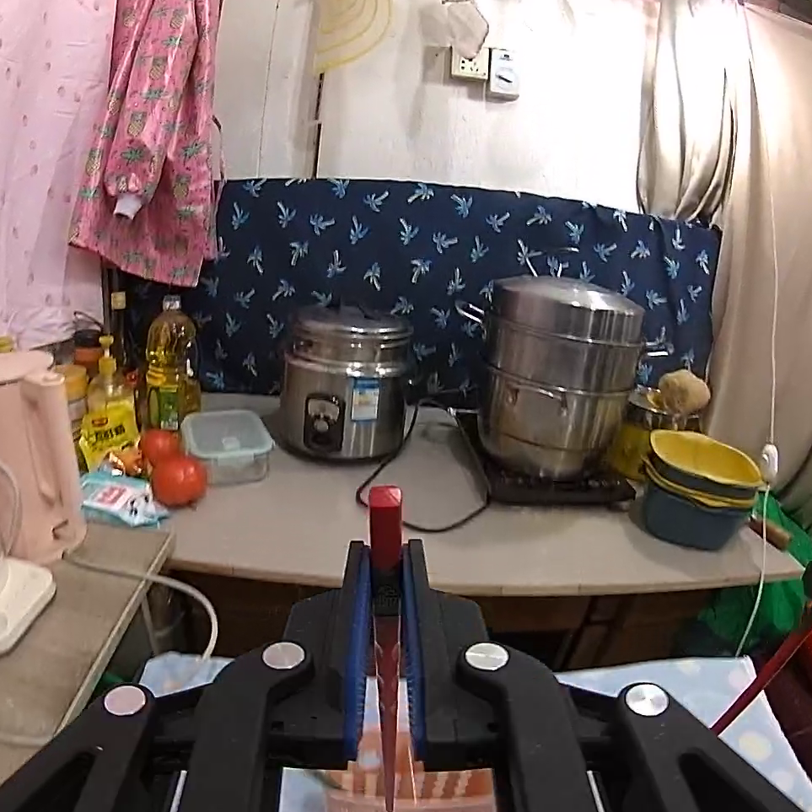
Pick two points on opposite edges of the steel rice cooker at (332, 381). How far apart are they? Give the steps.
Real span ≈ 22.0 cm
Endpoints: (283, 378), (406, 387)
Span in pixels = sqrt((406 - 283)^2 + (387 - 378)^2) = 123 px
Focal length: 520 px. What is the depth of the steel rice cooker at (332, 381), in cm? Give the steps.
Distance from the camera = focal length * real span / span in pixels = 520 * 22.0 / 123 = 93.0 cm
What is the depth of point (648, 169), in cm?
108.0
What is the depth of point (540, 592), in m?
0.665
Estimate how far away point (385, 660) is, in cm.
11.8
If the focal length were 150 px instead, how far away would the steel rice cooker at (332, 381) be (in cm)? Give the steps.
Distance from the camera = focal length * real span / span in pixels = 150 * 22.0 / 123 = 26.8 cm
